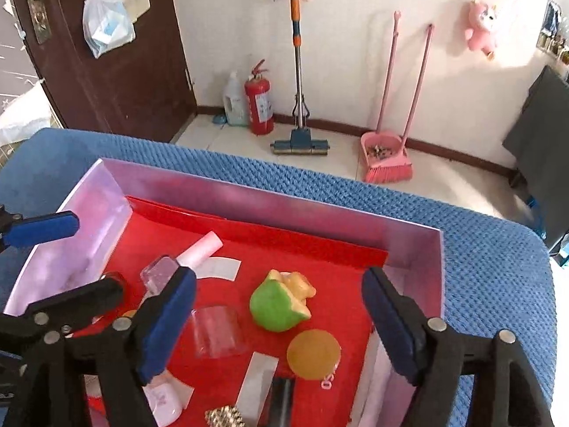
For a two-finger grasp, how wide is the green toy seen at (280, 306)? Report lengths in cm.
4.2
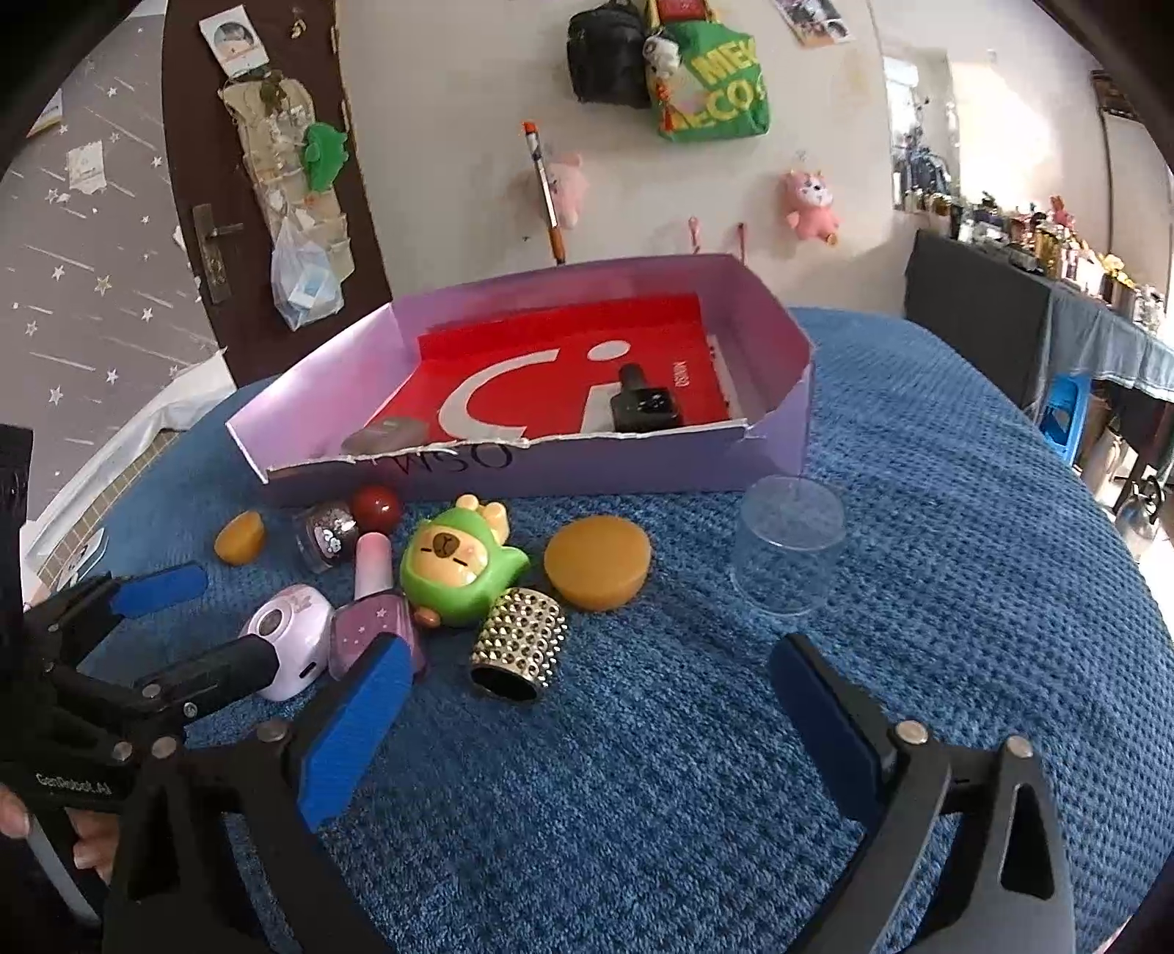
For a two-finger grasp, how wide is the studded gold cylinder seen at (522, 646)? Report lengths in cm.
2.5
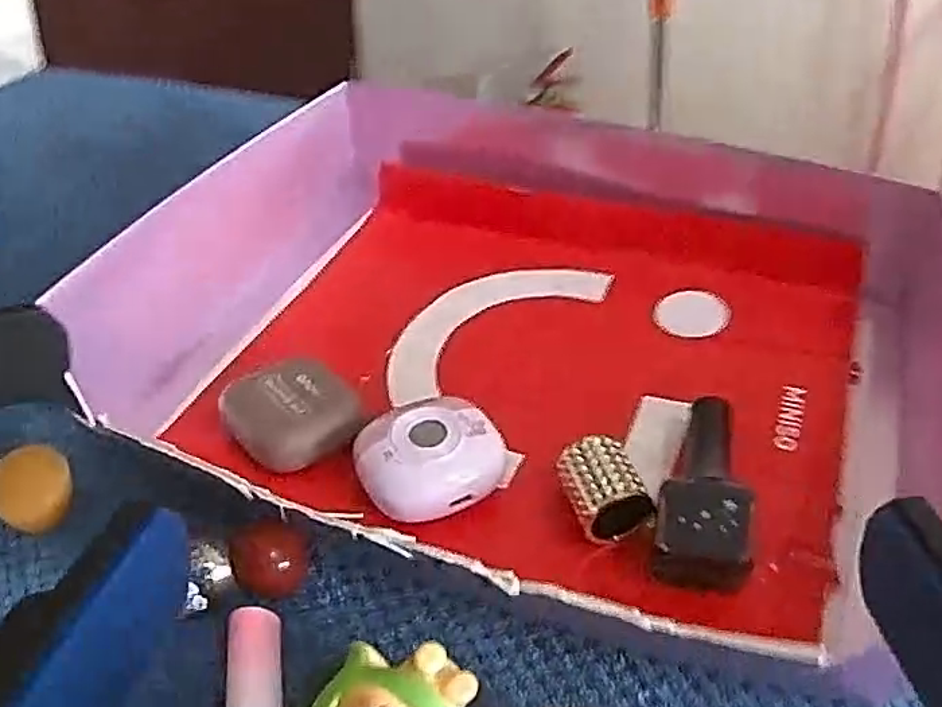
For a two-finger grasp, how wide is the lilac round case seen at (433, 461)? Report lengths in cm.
5.1
